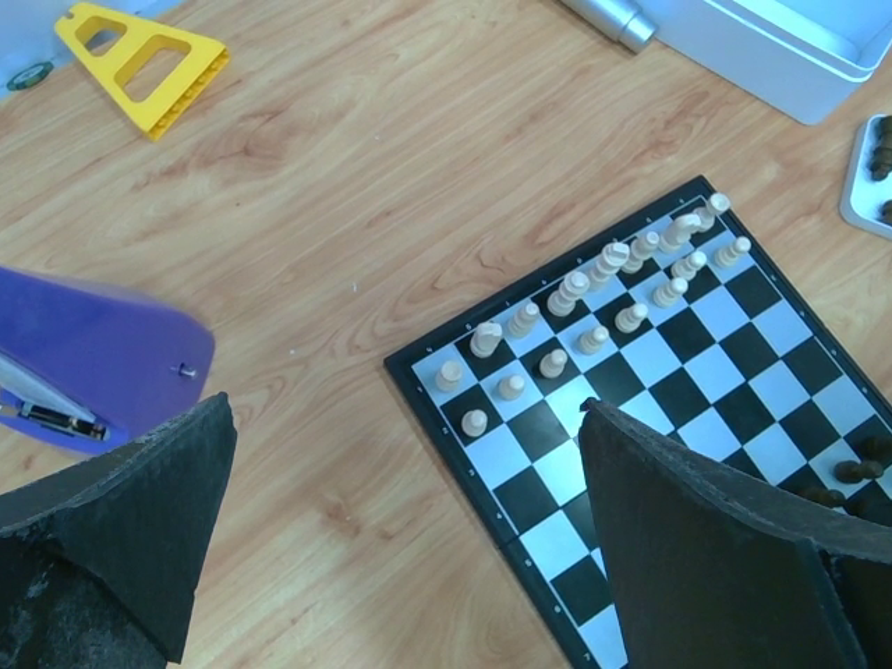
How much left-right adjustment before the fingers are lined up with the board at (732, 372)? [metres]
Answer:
right: 0.220 m
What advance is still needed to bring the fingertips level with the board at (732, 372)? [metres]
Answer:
about 0.161 m
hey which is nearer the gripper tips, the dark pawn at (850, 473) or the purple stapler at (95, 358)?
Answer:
the purple stapler
